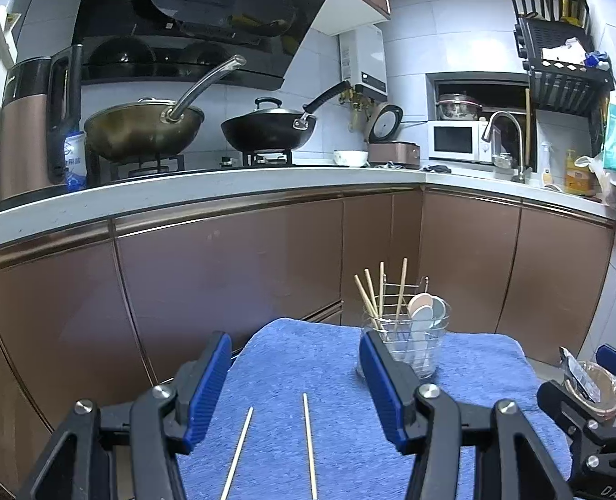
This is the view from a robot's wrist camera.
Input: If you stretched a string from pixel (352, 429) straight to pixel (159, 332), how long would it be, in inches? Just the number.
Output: 14.1
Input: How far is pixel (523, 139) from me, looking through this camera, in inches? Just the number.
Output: 41.4
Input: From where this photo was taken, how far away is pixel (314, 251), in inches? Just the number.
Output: 27.2
